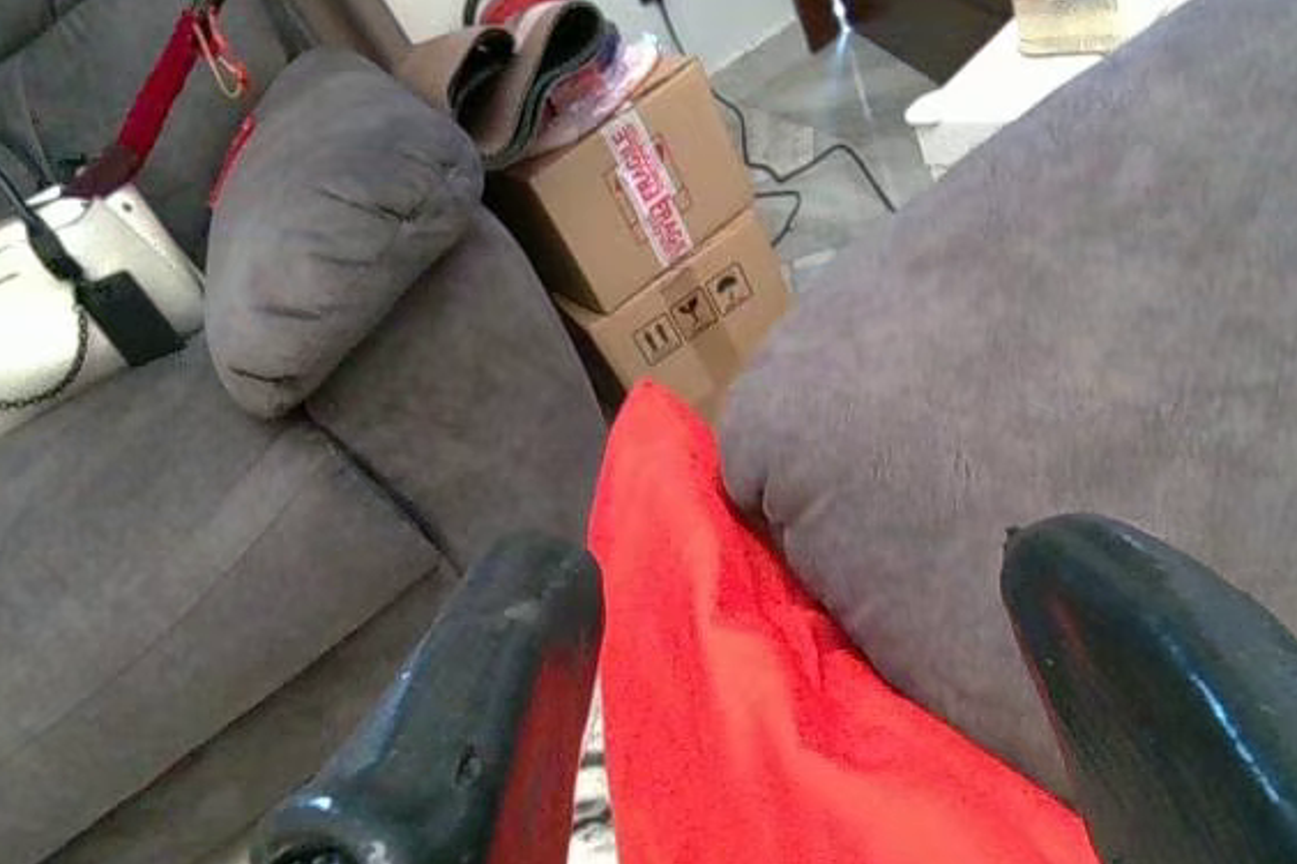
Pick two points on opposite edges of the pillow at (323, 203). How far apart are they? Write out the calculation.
Real span ≈ 25.3 cm
Endpoints: (208, 326), (420, 102)
Apparent span = √((420 - 208)² + (326 - 102)²) = 308 px
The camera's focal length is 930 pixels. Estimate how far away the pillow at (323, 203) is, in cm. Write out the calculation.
Distance from the camera = focal length · real span / apparent span = 930 · 25.3 / 308 = 76.4 cm
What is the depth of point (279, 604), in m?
0.827
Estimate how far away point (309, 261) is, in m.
0.708
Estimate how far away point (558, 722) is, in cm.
7.9
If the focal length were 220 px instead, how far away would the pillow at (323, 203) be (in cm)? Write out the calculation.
Distance from the camera = focal length · real span / apparent span = 220 · 25.3 / 308 = 18.1 cm
